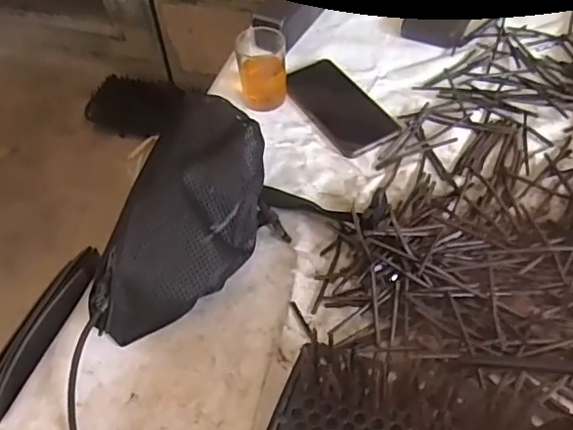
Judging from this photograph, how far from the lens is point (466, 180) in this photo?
57.9 centimetres

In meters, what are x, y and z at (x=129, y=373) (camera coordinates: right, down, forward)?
(-0.134, 0.135, 0.468)

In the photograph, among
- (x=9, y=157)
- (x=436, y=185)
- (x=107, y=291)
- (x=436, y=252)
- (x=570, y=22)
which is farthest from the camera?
(x=9, y=157)

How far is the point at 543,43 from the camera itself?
2.339ft

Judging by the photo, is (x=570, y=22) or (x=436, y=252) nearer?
(x=436, y=252)

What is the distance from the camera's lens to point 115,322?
46.4 cm

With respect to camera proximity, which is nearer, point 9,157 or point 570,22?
point 570,22

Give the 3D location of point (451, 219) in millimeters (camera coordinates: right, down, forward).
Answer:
(164, 4, 546)

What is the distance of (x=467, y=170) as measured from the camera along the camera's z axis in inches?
23.14

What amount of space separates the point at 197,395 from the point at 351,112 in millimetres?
376

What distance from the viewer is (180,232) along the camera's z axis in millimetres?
466

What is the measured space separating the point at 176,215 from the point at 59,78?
4.334 ft

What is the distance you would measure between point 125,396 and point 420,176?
1.196 feet

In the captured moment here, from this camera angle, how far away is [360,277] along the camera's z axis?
1.656 ft

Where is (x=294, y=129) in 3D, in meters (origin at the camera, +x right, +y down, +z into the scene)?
(0.010, -0.102, 0.653)

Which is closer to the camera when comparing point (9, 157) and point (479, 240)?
point (479, 240)

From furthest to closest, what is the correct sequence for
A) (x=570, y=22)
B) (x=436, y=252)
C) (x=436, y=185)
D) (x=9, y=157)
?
(x=9, y=157), (x=570, y=22), (x=436, y=185), (x=436, y=252)

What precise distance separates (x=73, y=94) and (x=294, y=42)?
104.3 centimetres

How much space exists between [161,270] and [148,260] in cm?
1.4

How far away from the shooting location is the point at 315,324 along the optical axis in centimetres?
48.7

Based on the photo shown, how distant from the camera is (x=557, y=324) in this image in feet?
1.539

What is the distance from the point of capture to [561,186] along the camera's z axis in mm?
569

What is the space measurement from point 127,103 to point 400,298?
4.142ft
